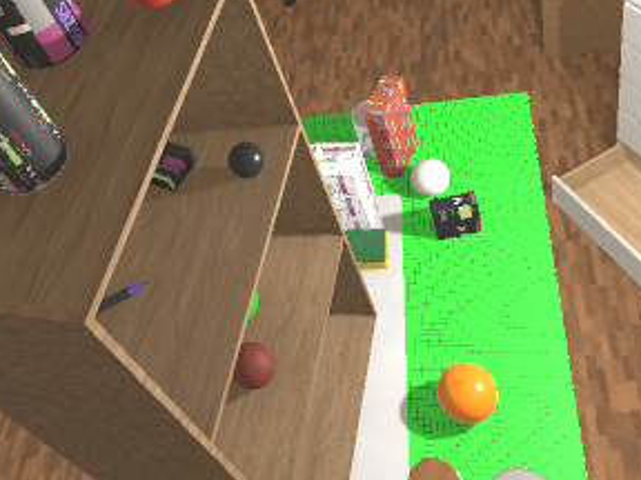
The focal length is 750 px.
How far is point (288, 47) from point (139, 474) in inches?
86.67

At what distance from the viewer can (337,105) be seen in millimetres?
2575

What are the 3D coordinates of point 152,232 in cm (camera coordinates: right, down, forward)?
(-18.9, -0.9, 83.2)

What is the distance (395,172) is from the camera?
138.7 centimetres

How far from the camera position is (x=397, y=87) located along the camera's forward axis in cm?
128.2

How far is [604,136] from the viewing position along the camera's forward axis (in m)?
2.256

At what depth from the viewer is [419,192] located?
1342mm

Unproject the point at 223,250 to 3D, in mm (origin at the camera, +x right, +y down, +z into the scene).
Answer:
(-103, 9, 796)

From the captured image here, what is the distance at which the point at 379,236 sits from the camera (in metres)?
1.309

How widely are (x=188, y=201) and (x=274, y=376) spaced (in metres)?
0.263

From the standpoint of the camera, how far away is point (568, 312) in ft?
6.568

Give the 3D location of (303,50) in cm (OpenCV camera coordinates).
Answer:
(-5.9, -72.2, 277.5)

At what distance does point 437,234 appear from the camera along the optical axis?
129.6 cm

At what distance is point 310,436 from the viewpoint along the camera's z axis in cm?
117.3
